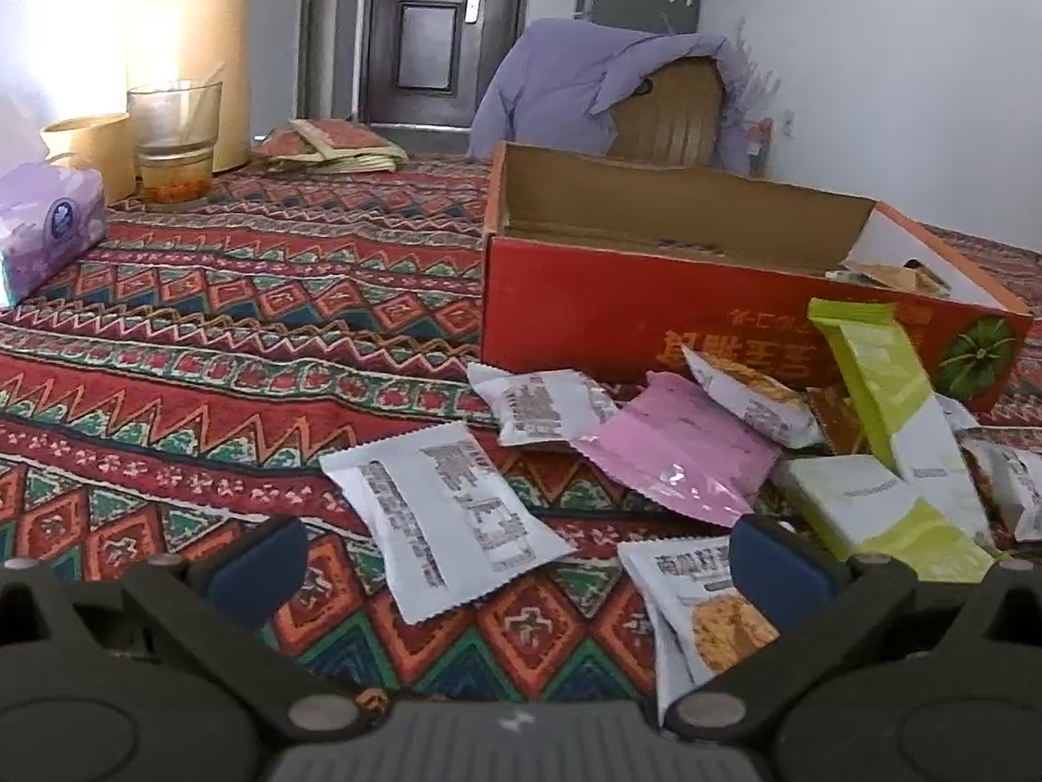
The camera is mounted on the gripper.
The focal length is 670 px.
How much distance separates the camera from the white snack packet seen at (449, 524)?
21.7 centimeters
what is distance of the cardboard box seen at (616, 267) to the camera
29.5 centimeters
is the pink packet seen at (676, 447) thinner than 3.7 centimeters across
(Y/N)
N
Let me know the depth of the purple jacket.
122.1 centimeters
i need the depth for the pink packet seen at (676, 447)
23.7 centimeters
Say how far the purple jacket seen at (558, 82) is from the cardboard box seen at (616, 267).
105.0 centimeters
